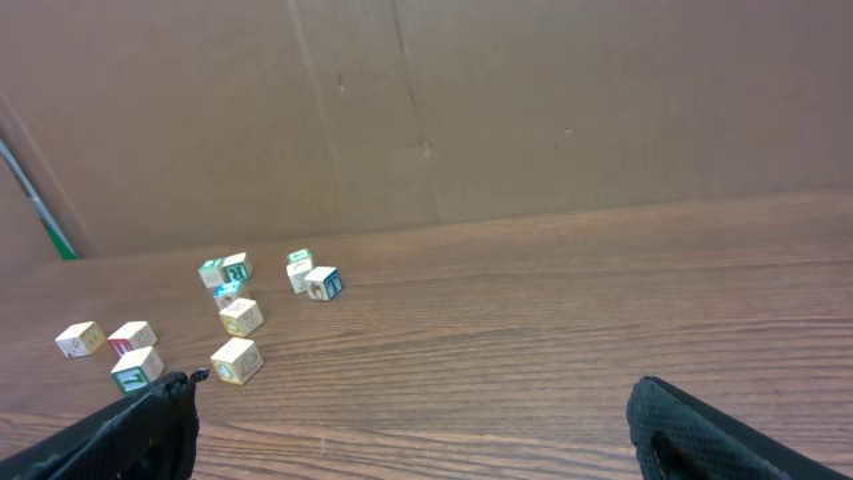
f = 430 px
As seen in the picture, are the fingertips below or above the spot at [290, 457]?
above
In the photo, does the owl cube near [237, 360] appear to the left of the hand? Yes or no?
yes
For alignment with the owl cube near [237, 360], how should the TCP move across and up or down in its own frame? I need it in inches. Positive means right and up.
[-6.8, -7.8]
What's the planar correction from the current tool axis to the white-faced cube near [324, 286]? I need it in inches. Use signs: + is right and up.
[-4.6, -7.5]
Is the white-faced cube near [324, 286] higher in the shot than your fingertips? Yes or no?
yes
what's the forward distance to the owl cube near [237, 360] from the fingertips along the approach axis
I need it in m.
0.244
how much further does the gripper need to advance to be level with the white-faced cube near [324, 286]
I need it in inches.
14.4
